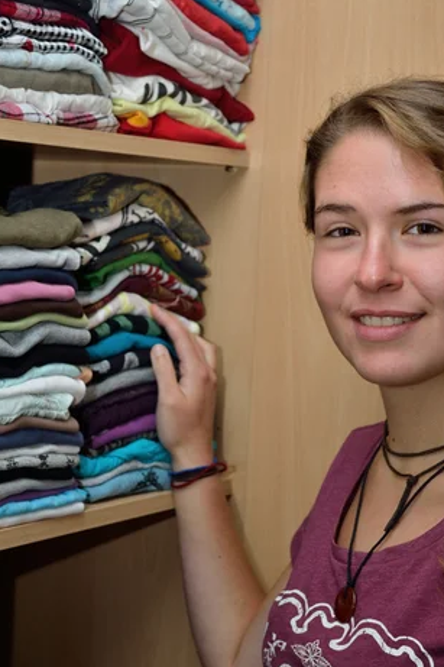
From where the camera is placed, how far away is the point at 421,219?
3.76ft

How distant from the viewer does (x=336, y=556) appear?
1.27 metres

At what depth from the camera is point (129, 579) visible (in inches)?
70.2

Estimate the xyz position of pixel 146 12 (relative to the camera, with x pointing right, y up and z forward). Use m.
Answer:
(-0.10, 0.41, 1.38)

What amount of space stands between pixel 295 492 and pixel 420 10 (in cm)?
71

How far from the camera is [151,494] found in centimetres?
152

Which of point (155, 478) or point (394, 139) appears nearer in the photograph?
point (394, 139)

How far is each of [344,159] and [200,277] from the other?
514mm

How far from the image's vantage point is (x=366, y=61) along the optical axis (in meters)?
1.51

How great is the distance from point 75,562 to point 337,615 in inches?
29.3

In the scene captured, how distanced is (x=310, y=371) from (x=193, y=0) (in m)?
0.55

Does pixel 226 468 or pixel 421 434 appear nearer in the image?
pixel 421 434

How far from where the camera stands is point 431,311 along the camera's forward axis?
3.76 feet

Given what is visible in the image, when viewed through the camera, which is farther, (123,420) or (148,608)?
(148,608)

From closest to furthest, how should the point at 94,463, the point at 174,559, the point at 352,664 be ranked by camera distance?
the point at 352,664 → the point at 94,463 → the point at 174,559

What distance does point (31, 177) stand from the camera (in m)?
1.75

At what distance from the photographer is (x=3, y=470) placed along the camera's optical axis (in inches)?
51.2

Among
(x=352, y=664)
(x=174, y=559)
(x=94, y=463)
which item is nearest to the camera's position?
(x=352, y=664)

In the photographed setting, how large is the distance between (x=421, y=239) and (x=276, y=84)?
1.78 feet

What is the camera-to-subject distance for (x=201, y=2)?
150cm

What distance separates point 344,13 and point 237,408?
1.97 feet

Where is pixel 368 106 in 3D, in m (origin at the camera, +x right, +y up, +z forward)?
(0.16, 0.25, 1.21)

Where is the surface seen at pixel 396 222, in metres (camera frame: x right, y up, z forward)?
(0.19, 0.12, 1.16)
